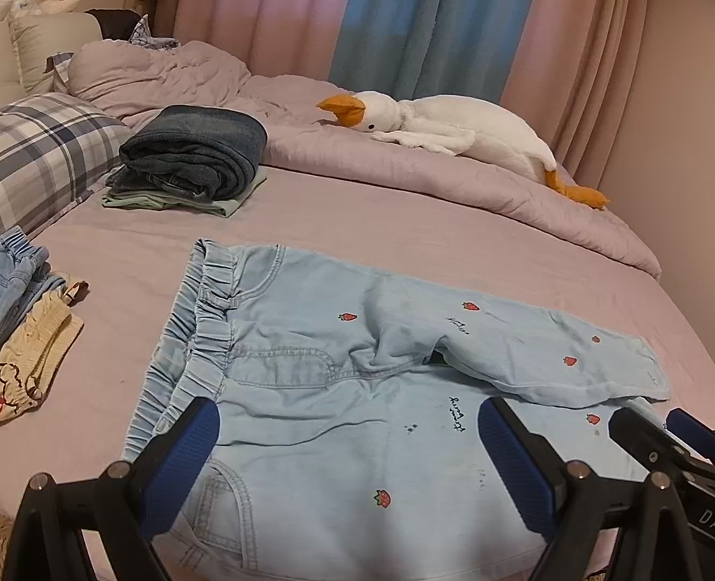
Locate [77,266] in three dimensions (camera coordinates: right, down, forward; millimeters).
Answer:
(-342, -36, 296)

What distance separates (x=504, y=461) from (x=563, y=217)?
817mm

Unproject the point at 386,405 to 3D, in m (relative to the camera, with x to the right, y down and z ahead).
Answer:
(0.023, 0.093, 0.256)

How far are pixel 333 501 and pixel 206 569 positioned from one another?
9.5cm

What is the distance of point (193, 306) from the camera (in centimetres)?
24.0

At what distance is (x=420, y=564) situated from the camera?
0.156 metres

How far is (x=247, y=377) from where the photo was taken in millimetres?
244

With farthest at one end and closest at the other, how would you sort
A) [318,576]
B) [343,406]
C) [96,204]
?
[96,204]
[343,406]
[318,576]

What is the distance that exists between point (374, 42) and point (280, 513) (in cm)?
153.7

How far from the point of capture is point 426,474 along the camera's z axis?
0.214 m

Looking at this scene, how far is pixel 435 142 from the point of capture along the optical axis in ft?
2.485

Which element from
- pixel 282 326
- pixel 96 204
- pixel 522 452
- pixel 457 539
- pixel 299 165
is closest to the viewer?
pixel 522 452

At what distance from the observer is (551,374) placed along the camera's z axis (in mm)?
308

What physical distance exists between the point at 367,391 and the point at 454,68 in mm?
1481

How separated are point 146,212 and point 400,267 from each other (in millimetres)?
388

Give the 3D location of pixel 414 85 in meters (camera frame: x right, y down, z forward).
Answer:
(0.248, -0.894, 1.225)

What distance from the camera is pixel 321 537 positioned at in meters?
0.160

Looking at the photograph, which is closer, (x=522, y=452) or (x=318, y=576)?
(x=522, y=452)

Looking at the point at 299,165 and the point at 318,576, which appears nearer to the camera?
the point at 318,576

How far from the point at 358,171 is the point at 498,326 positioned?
1.391ft

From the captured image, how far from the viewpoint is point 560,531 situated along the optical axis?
4.5 cm

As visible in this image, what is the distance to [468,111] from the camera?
2.613ft

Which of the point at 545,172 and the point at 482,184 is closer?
the point at 482,184
